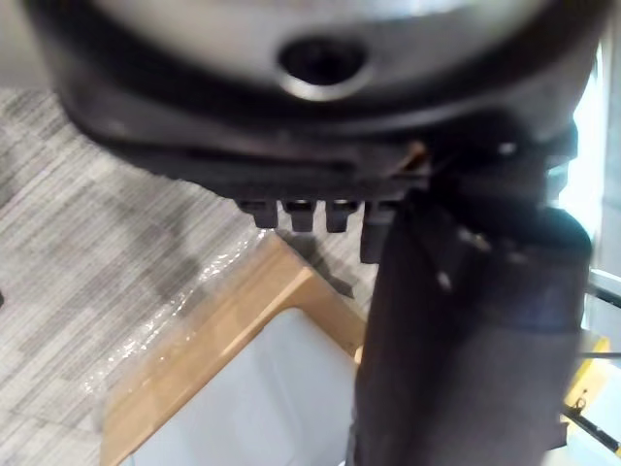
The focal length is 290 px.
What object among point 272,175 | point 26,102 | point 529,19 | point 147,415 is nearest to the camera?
point 529,19

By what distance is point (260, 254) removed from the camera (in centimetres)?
69.9

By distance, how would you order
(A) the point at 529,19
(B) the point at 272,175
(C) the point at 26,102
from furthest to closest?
(C) the point at 26,102, (B) the point at 272,175, (A) the point at 529,19

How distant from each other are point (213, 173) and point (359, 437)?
72mm

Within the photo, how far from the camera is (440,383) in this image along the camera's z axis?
0.050m

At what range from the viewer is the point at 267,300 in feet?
2.000

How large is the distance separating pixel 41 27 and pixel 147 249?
2.368 feet

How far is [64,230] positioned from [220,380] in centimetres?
42.7

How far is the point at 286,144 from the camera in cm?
5.2

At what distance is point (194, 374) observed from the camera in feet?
1.999

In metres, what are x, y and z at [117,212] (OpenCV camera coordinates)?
(-0.428, -0.075, 0.598)

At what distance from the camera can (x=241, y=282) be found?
682 millimetres

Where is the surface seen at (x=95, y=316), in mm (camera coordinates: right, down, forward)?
(-537, 161, 675)

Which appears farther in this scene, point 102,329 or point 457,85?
point 102,329

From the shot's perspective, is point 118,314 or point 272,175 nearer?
point 272,175

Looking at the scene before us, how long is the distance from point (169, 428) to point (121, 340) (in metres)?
0.301

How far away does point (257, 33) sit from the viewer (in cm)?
4.2

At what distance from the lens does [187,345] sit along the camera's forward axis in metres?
0.666

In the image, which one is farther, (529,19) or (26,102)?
(26,102)

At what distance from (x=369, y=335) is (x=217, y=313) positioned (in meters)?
0.670

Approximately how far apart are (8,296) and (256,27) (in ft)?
2.718

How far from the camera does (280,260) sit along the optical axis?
64.7 cm

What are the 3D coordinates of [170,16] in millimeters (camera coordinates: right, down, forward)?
(-22, -33, 40)
